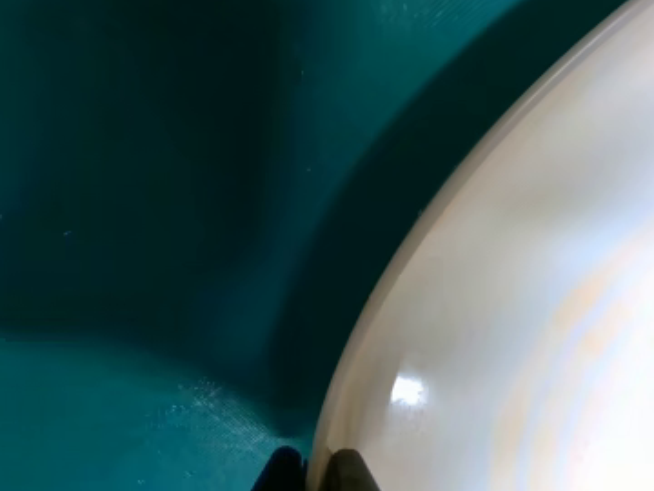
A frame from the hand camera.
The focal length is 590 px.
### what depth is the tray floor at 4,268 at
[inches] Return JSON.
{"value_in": 3.4}

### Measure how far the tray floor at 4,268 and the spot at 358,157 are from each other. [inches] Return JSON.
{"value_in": 2.2}

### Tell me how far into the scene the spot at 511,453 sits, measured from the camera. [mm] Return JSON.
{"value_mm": 104}

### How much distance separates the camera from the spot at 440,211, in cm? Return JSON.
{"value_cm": 8.8}

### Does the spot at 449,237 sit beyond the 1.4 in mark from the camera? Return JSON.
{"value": true}

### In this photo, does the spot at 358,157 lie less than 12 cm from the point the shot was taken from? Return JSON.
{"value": true}

